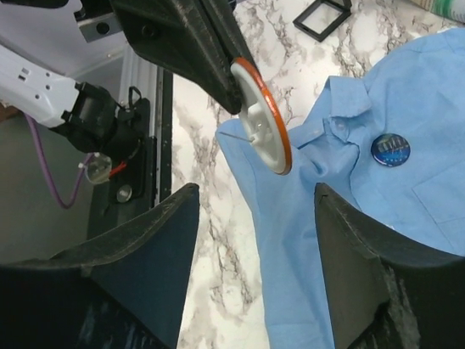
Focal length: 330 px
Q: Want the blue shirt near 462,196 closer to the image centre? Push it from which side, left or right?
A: Right
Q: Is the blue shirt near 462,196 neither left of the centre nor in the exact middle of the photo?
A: Yes
